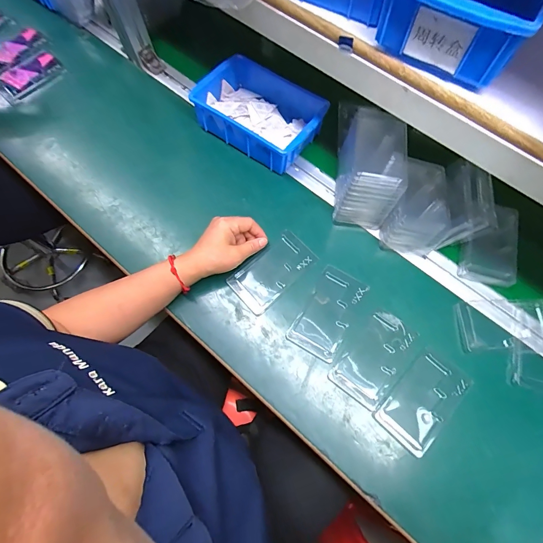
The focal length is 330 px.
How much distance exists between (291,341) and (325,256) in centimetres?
13.6

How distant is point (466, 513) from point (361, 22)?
1.902 feet

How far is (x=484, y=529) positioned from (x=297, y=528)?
0.256m

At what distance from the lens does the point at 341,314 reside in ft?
1.579

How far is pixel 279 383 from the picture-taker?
45.4 cm

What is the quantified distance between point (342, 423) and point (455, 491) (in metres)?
0.153

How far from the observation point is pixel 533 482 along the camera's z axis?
1.332ft

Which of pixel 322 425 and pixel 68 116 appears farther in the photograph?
pixel 68 116

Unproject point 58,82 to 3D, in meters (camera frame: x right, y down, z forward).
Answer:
(-0.427, -0.379, 0.663)

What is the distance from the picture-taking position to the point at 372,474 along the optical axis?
1.362 feet

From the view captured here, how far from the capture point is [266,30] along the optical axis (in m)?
0.443

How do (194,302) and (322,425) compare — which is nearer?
(322,425)

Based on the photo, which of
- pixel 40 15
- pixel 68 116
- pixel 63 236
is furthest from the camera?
pixel 63 236

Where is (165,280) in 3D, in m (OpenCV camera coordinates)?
(-0.143, 0.012, 0.447)

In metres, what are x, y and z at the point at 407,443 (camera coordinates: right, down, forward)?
(0.174, 0.220, 0.424)

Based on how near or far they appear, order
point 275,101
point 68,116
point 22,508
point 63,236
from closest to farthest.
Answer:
point 22,508 → point 275,101 → point 68,116 → point 63,236

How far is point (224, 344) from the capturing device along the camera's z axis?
47.4 centimetres

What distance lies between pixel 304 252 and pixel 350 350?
15.7 centimetres

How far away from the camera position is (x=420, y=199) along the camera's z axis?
1.635ft

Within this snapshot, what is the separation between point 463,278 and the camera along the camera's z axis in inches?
19.54

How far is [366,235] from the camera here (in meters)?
0.523

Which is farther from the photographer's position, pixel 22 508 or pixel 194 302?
pixel 194 302

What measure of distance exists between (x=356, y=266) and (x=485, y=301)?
188 mm
